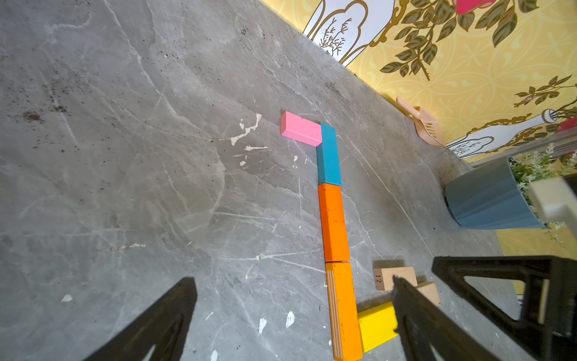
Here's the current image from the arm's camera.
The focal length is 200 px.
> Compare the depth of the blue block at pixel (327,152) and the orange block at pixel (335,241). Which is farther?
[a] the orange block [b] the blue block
[b] the blue block
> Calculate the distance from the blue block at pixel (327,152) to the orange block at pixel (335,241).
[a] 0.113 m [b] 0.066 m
[a] 0.113 m
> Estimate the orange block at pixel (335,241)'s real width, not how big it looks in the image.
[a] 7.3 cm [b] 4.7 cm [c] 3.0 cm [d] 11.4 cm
[c] 3.0 cm
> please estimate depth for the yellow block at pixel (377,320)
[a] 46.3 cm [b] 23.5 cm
[b] 23.5 cm
